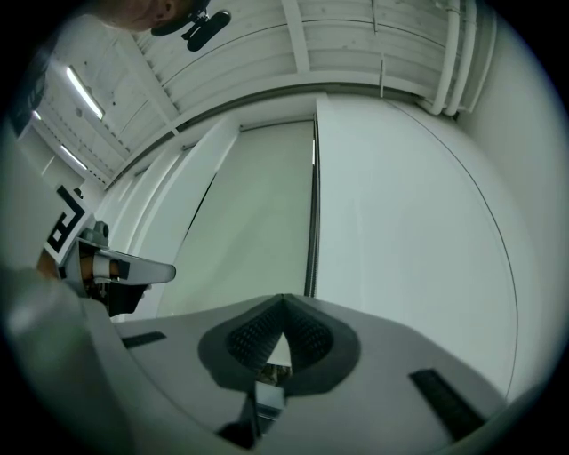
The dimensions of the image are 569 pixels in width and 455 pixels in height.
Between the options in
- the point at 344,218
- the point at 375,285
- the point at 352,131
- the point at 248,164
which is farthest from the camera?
the point at 248,164

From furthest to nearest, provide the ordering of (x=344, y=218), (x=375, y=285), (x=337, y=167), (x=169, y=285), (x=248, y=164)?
(x=248, y=164), (x=169, y=285), (x=337, y=167), (x=344, y=218), (x=375, y=285)

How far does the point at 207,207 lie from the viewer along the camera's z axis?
777 mm

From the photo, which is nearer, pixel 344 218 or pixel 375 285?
pixel 375 285

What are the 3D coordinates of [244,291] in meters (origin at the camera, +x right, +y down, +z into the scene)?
(-0.179, 0.266, 0.530)

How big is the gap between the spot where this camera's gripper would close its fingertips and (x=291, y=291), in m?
0.441

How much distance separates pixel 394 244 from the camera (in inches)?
10.15

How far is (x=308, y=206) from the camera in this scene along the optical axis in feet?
2.117

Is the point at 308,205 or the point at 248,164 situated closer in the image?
the point at 308,205

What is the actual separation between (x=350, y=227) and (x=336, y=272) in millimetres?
112

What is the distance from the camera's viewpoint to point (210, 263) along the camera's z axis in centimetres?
61.1

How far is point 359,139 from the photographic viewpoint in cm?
45.5

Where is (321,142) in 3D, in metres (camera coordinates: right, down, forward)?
(0.141, -0.346, 0.475)

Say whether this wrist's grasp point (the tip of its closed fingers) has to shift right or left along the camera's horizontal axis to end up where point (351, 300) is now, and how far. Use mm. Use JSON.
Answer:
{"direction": "right", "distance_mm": 135}

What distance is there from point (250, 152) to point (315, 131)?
0.528m

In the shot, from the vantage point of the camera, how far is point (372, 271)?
0.245 metres

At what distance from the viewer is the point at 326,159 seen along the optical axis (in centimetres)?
42.1

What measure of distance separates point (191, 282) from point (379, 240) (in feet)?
2.651

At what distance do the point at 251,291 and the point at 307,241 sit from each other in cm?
32.0

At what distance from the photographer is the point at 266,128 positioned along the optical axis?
1.075m

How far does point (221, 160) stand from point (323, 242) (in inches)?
42.43

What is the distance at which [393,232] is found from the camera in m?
0.270

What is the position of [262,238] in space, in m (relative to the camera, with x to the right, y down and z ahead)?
(-0.108, 0.045, 0.616)

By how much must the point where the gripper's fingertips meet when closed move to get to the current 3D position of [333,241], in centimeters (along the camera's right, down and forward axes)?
(11.5, -2.5, 18.5)

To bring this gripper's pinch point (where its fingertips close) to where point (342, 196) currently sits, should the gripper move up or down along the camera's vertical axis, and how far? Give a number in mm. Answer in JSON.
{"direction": "up", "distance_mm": 139}

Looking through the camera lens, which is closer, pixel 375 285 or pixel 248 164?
pixel 375 285

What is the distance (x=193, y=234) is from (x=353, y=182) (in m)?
0.845
